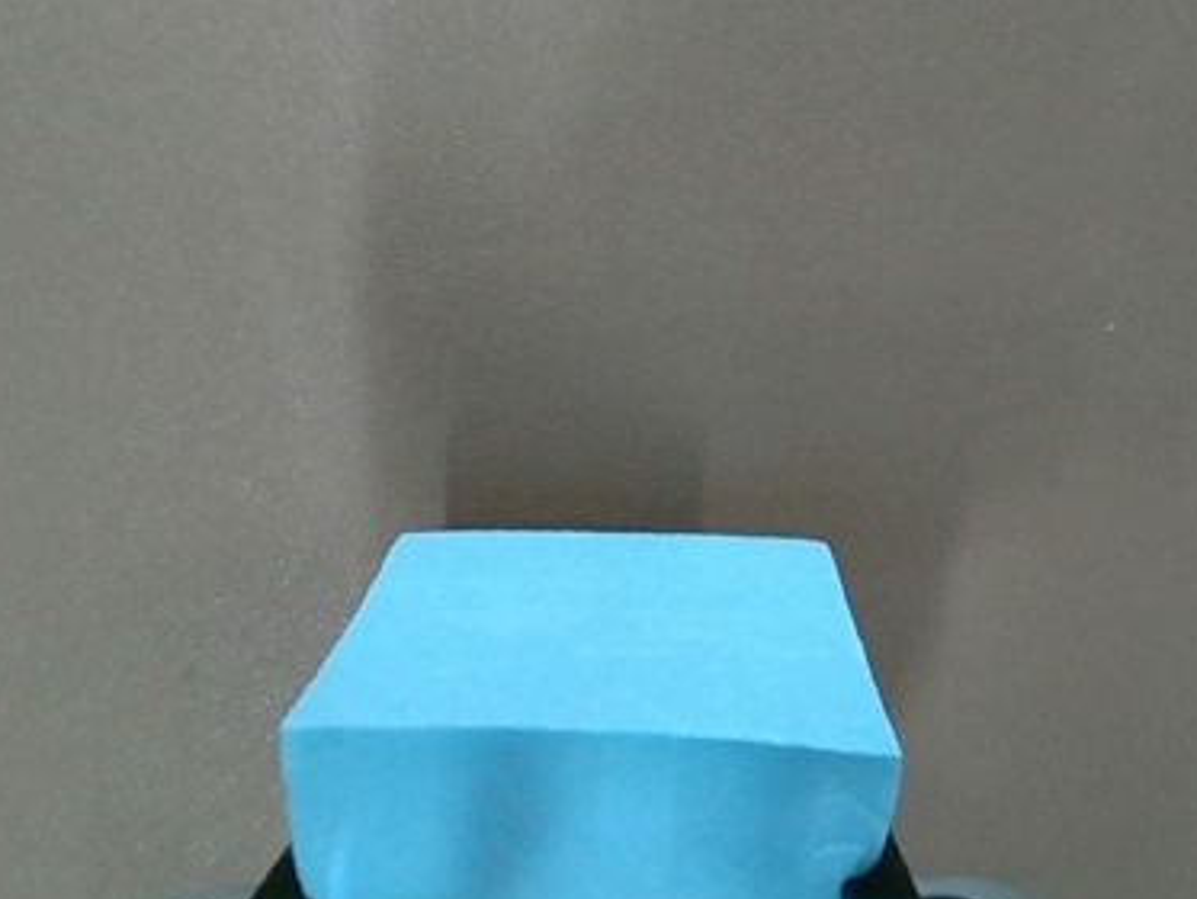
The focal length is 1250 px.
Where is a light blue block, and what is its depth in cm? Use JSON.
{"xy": [595, 762], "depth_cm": 11.5}
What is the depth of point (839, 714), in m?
0.122
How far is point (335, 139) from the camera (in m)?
0.177
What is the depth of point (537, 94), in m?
0.177
